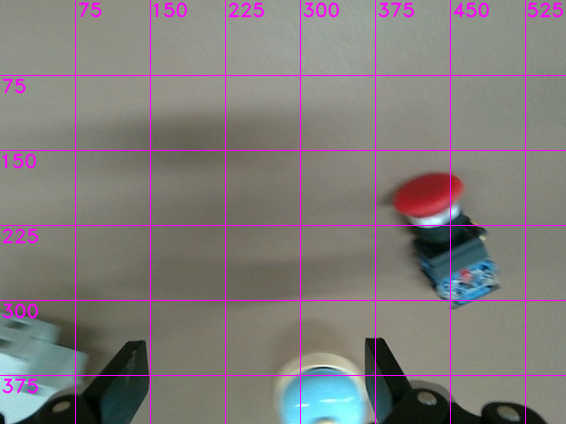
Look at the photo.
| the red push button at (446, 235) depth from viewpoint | 21.0 cm |
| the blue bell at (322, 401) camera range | 24.1 cm |
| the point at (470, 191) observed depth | 23.0 cm |
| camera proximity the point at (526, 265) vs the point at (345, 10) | the point at (345, 10) |
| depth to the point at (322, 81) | 20.7 cm |
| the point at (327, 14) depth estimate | 19.6 cm |
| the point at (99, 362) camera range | 26.6 cm |
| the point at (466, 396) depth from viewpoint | 28.4 cm |
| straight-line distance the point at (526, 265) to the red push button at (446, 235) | 8.4 cm |
